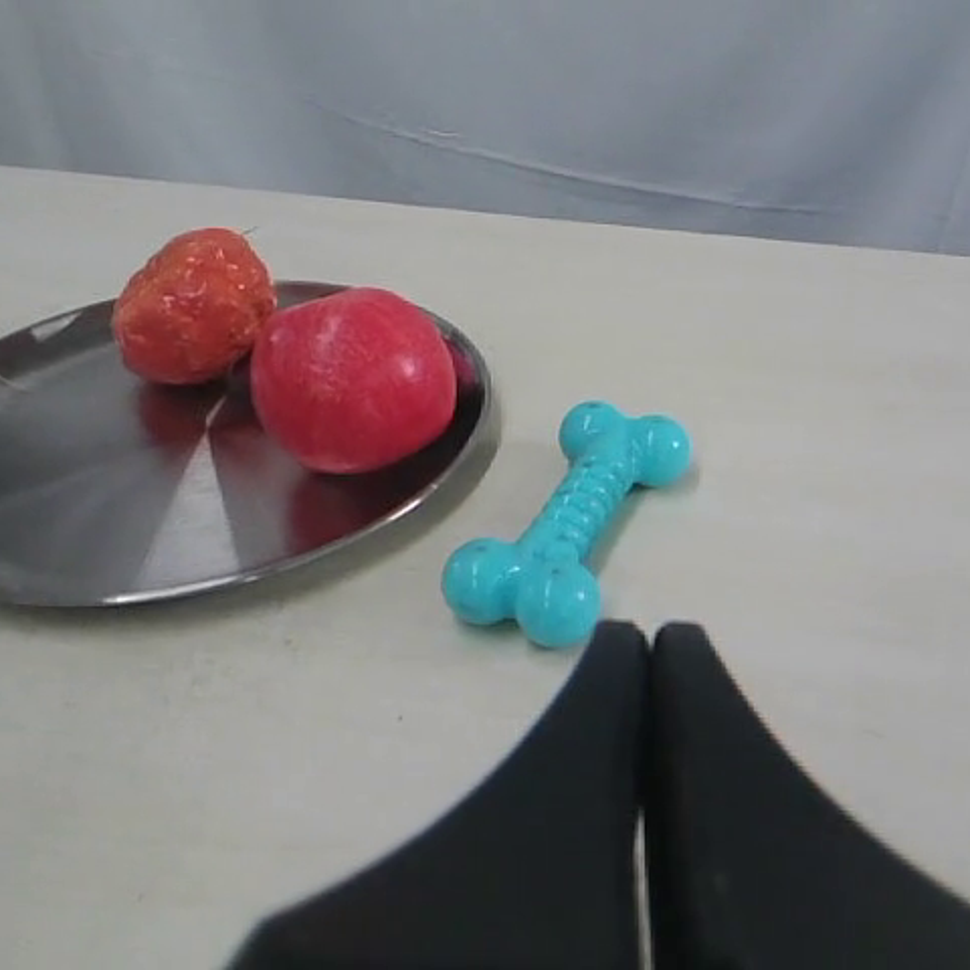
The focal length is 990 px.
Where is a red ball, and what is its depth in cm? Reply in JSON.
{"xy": [352, 364], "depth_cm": 40.2}
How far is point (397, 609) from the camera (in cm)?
38.1
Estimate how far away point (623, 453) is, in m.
0.430
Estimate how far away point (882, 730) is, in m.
0.341
